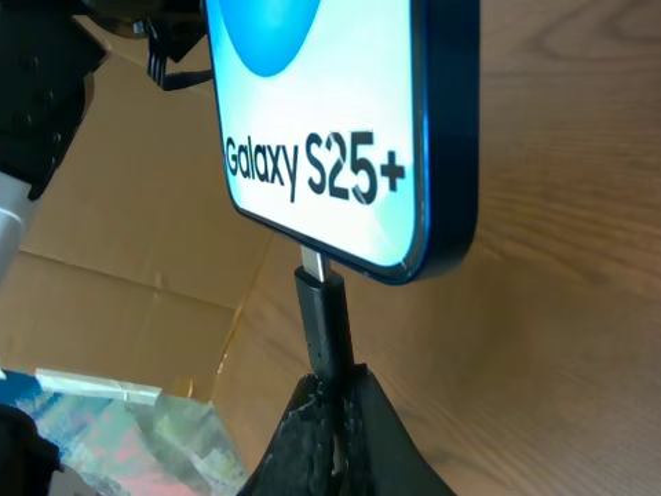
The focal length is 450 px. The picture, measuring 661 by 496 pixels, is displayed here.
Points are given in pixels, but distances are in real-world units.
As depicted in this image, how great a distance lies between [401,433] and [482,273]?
42.1cm

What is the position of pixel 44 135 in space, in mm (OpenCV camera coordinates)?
(-124, -49, 190)

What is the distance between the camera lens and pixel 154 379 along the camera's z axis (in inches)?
35.20

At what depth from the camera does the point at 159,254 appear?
84.7cm

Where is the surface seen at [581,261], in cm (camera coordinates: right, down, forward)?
(21.3, 1.1, 38.0)

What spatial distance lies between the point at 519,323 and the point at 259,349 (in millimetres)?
518

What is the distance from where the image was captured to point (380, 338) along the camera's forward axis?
560 millimetres

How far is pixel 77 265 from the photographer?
2.610 ft

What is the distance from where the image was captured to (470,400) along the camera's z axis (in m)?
0.42

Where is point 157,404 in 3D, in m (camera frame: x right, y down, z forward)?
(-0.353, 0.320, 0.907)

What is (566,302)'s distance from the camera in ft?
1.24

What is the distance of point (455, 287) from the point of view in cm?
48.6

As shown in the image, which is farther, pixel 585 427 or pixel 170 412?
pixel 170 412

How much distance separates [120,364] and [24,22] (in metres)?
0.81

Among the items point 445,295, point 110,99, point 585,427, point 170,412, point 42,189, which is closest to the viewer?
point 42,189

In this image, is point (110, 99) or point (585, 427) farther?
point (110, 99)

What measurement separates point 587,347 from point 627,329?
3.2 centimetres

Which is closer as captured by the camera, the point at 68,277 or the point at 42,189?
the point at 42,189

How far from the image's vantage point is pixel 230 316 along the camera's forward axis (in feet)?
3.04

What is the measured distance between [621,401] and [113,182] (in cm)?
79.0

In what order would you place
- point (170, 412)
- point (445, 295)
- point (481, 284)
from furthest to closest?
point (170, 412)
point (445, 295)
point (481, 284)

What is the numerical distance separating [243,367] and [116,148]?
18.11 inches

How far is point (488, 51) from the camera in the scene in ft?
1.88
